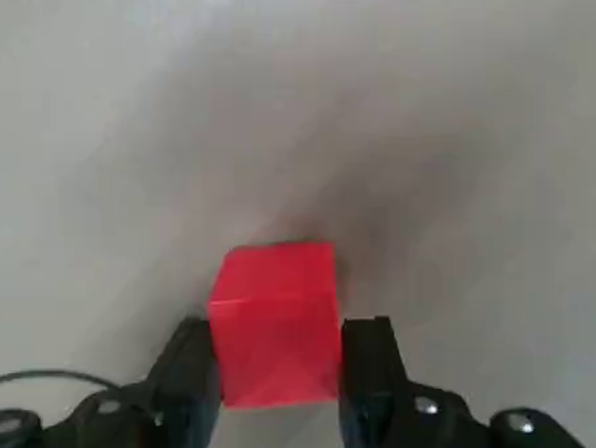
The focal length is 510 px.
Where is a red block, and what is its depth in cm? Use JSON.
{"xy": [276, 330], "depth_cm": 13.1}
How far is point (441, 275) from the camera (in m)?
0.176
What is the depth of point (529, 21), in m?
0.156
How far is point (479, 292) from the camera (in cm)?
17.8
